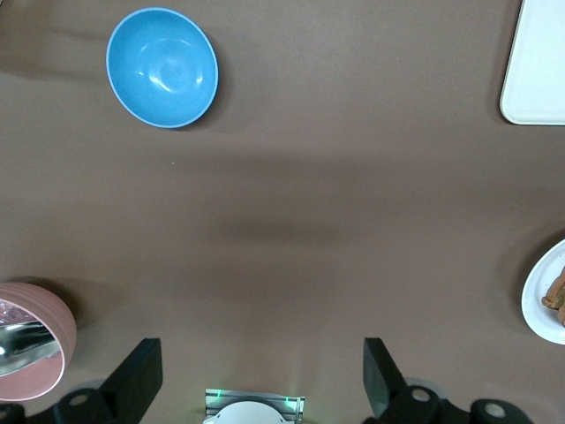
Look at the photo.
Which is nearest the camera out of point x=281, y=314 and point x=204, y=165? Tell me briefly.
=> I'd say point x=204, y=165.
What's the depth to point x=46, y=41? Tell me briefly.
=> I'd estimate 44.6 cm.
How far from the camera would you say point x=487, y=193 is? Tell me briefly.
=> 51.5 cm or so.
Estimate how far from the lens point x=550, y=233 is. Tell me briefly.
=> The depth is 53.8 cm.
